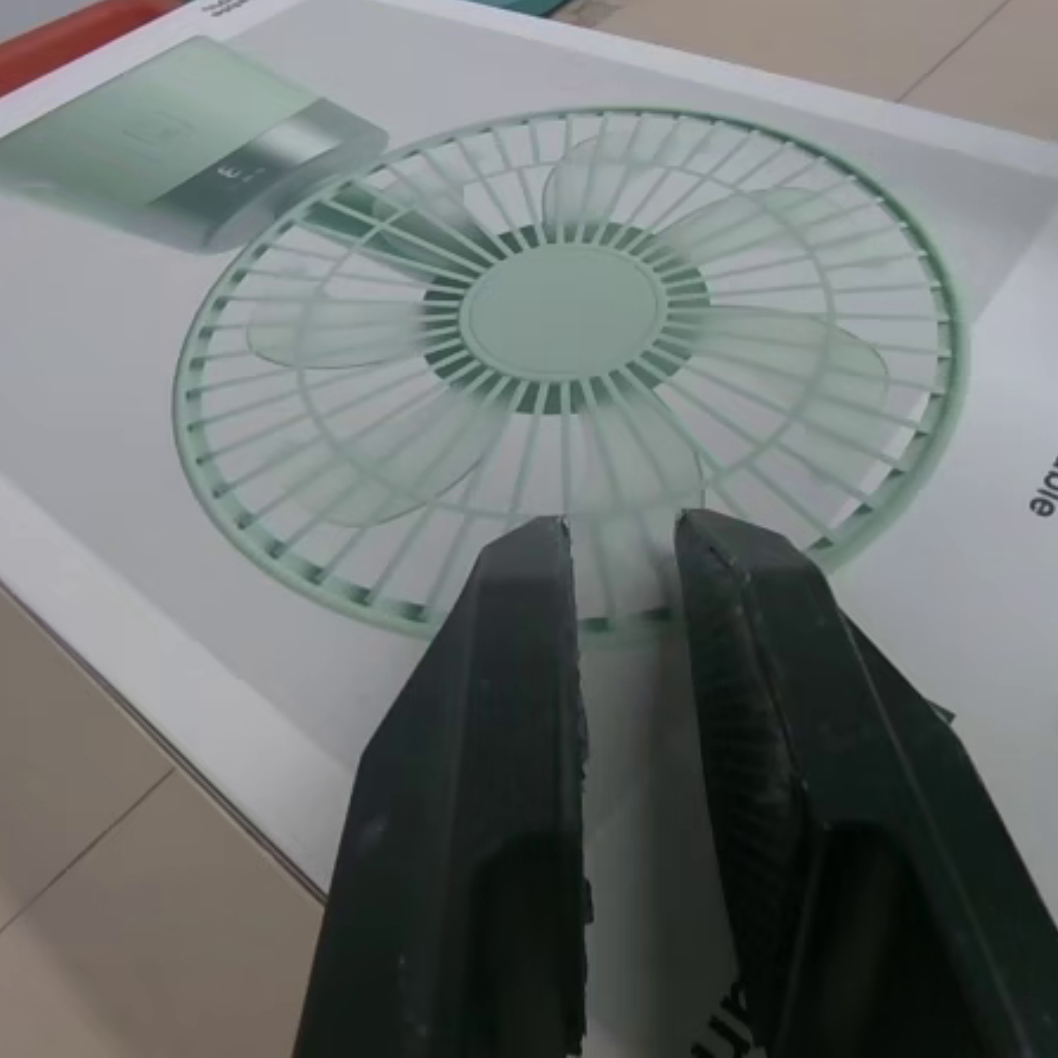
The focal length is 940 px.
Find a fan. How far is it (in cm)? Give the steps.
Position in the image: (602, 318)
Edge pixels: (178, 373), (962, 373)
Size in pixels = 962 - 178 = 784 px
Actual size ≈ 10.5 cm
Depth = focal length * actual size / size in pixels = 940 * 10.5 / 784 = 12.6 cm
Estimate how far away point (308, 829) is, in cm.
8.9
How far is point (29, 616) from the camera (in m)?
0.11
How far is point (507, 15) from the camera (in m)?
0.19
